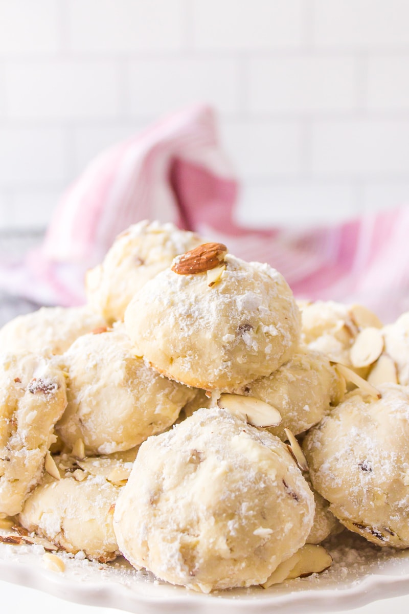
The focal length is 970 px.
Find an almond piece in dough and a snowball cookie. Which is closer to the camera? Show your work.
Almond piece in dough: pixel (366, 347), depth ≈ 28.5 cm
Snowball cookie: pixel (213, 504), depth ≈ 22.3 cm
Compare the depths: 22.3 < 28.5
Answer: snowball cookie
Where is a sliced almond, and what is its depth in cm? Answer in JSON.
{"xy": [250, 409], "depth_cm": 24.7}
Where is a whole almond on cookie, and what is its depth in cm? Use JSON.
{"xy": [200, 259], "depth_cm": 25.4}
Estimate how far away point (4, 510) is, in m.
0.25
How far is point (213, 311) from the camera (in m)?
0.25
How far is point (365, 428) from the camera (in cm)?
25.1
